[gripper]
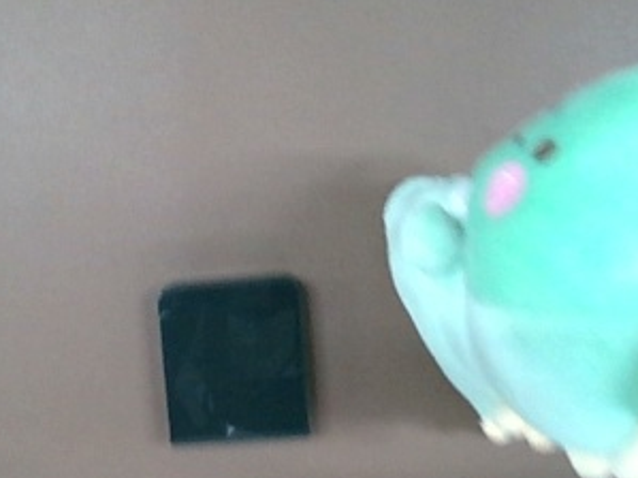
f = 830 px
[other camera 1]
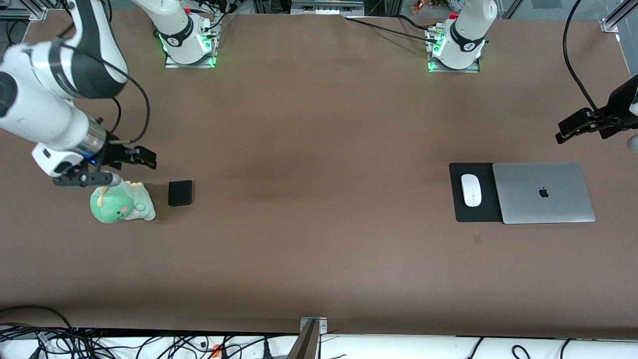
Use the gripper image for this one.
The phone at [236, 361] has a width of 76 millimeters.
